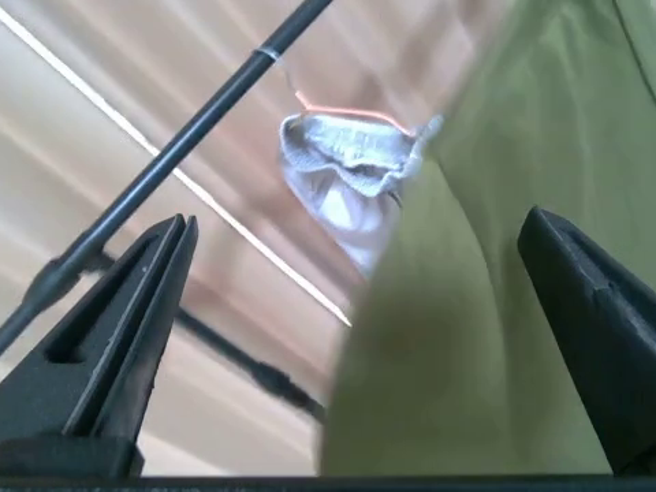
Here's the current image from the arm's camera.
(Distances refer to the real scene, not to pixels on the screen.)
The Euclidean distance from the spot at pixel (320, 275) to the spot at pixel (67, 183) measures 0.424m.
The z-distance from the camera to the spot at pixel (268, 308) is 0.778m.
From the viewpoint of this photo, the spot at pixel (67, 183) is 0.585m away.
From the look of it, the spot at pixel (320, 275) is 0.808m from the camera.
